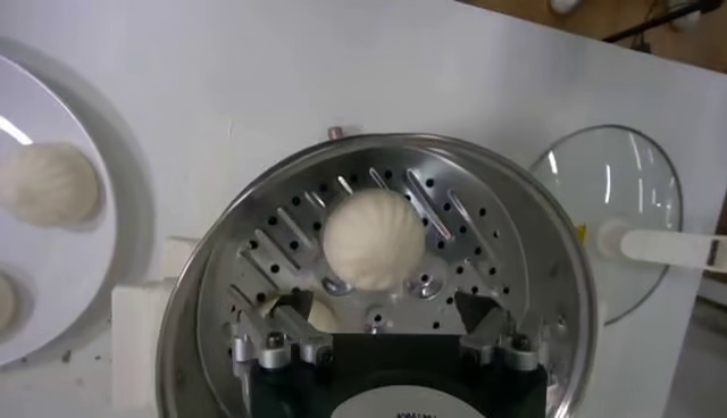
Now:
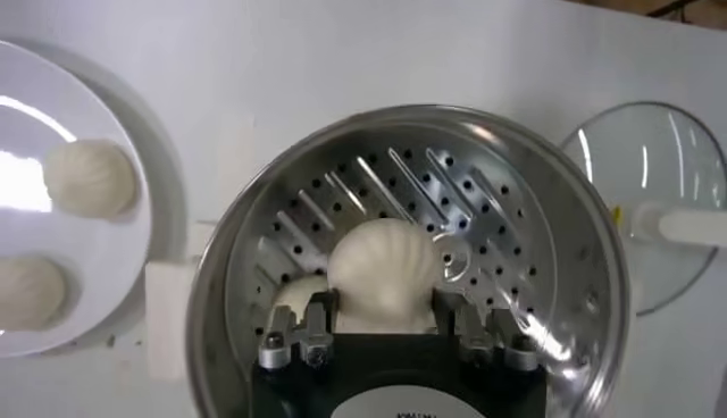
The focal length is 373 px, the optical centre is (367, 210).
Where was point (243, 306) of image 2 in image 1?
[216, 325]
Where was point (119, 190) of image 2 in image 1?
[82, 198]
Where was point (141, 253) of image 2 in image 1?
[104, 264]
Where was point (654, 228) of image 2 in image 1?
[616, 247]
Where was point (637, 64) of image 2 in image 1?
[605, 88]
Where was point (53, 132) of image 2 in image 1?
[6, 134]
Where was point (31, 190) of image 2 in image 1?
out of view
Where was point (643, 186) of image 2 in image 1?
[606, 202]
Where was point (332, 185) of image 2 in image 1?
[312, 204]
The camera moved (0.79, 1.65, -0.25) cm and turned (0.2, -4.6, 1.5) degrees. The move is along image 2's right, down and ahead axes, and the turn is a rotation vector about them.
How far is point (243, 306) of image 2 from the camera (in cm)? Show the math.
In image 1: (216, 325)
Lens distortion: small
Corrected for the turn = (216, 325) rotated by (-0.2, 4.6, -1.5) degrees = (253, 327)
Parallax in y = 327 - 306 = 21 px
Pixels from centre = 327 - 210 = 117 px
Depth = (focal length × move down - pixels from centre × move ahead) / parallax = (373 × 1.65 - 117 × (-0.25)) / 21 = (615.45 - (-29.25)) / 21 = 644.7 / 21 = 30.7 cm
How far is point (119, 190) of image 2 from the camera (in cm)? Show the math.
In image 1: (82, 198)
Lens distortion: small
Corrected for the turn = (82, 198) rotated by (-0.2, 4.6, -1.5) degrees = (127, 207)
Parallax in y = 207 - 190 = 17 px
Pixels from centre = 207 - 210 = -3 px
Depth = (focal length × move down - pixels from centre × move ahead) / parallax = (373 × 1.65 - (-3) × (-0.25)) / 17 = (615.45 - 0.75) / 17 = 614.7 / 17 = 36.2 cm
